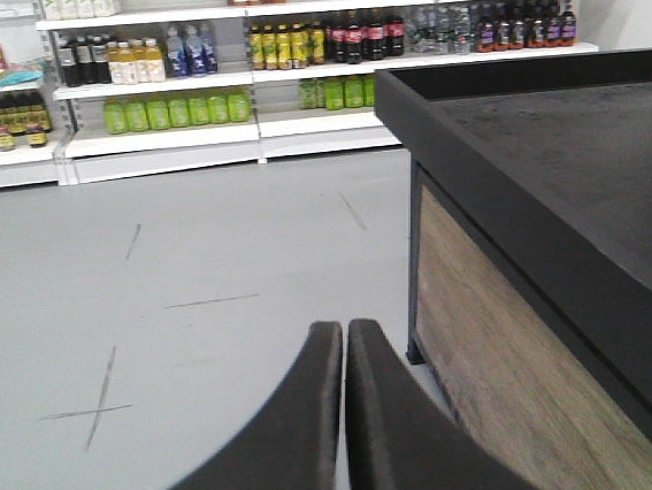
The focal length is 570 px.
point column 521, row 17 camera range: 292.3 cm
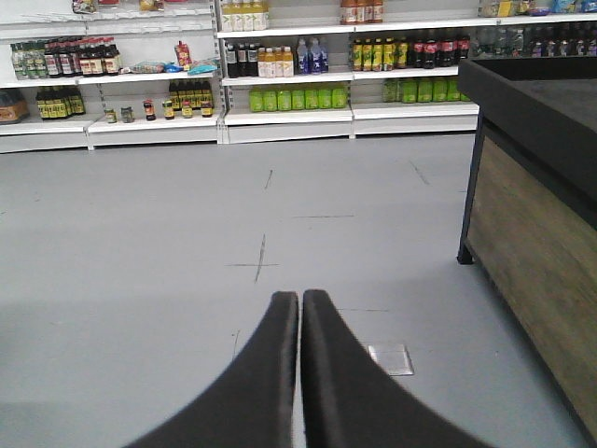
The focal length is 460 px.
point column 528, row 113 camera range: 108.8 cm
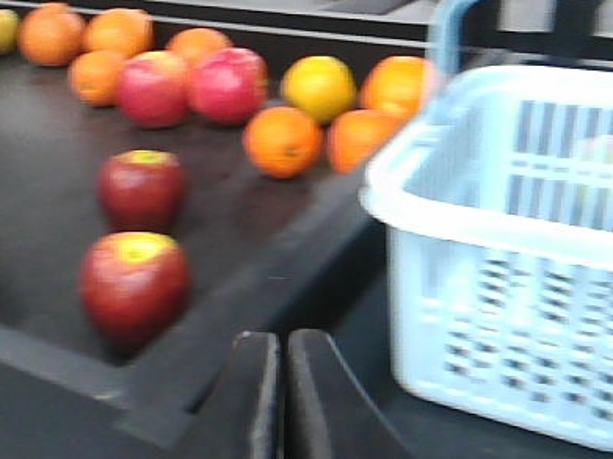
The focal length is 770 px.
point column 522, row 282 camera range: 42.8 cm
